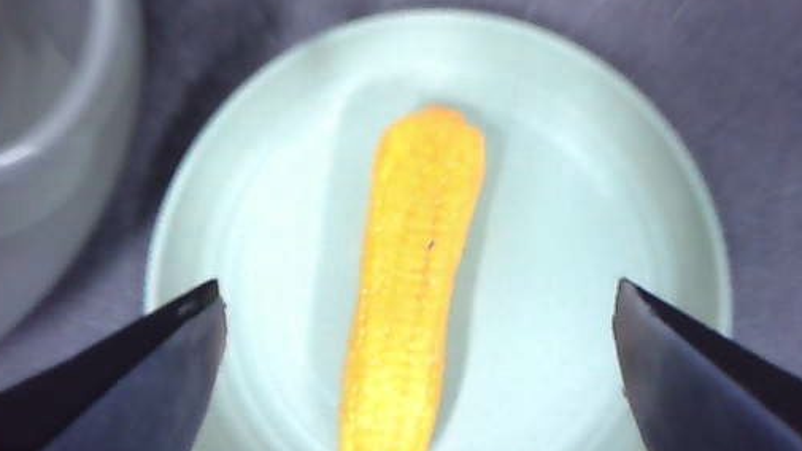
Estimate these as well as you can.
The lateral move that lines the hand up with the plate at (602, 212) is 0.07 meters right.
Measured along the approach axis, the fingertips are short of the plate at (602, 212) by 0.13 meters.
Along where the gripper points, the separation between its tips and the corn at (413, 294) is 0.09 meters.
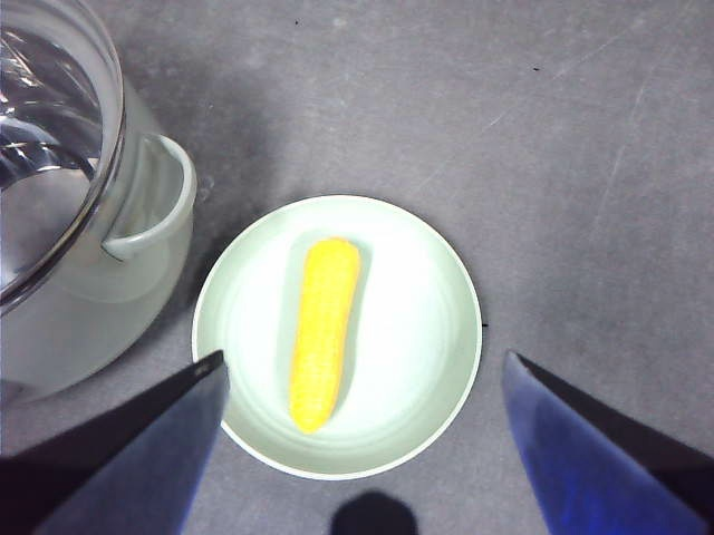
The lateral move that lines the hand up with the plate at (430, 336) is 0.05 meters right.
Measured along the approach axis, the fingertips are short of the plate at (430, 336) by 0.21 meters.
Along where the gripper points, the separation between its tips and the corn at (325, 328) is 0.19 meters.
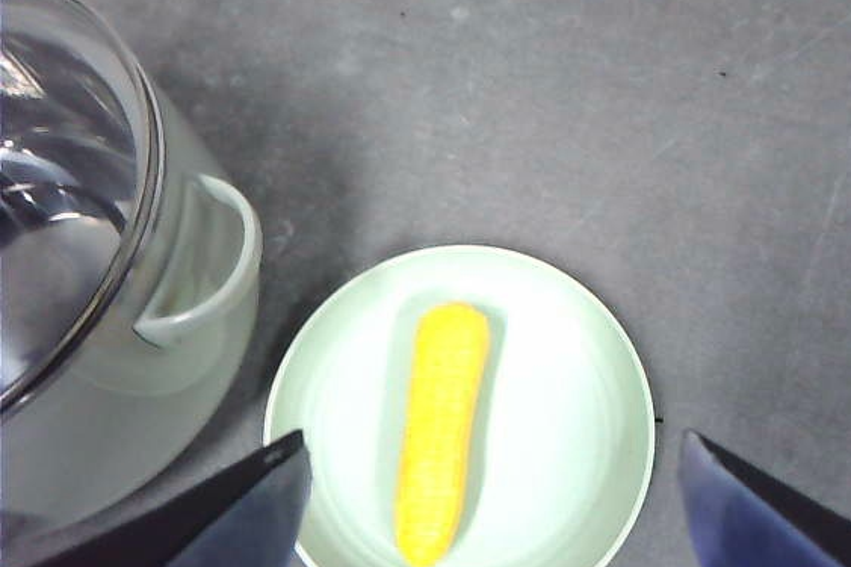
The lateral move that lines the hand up with the plate at (588, 408) is 0.05 meters right.
Measured along the approach axis, the fingertips are short of the plate at (588, 408) by 0.22 meters.
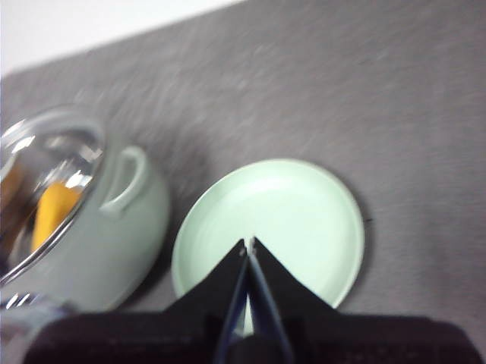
The lateral move that lines the hand up with the plate at (288, 220) is 0.04 meters right.
Measured along the approach axis, the fingertips are short of the corn at (55, 213) by 0.24 meters.
